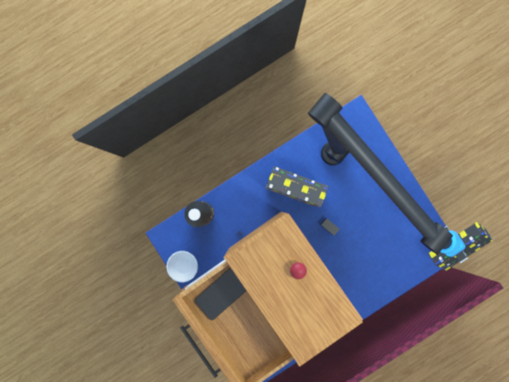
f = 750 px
proximity winner the ball seen at (298,270) vs the spot at (69,362)	ball seen at (298,270)
camera depth of the phone seen at (220,294) (cm)	202
range to the spot at (109,199) (cm)	301
range to the block seen at (329,226) (cm)	228
spatial distance the ball seen at (298,270) to the bowl seen at (182,266) (cm)	57
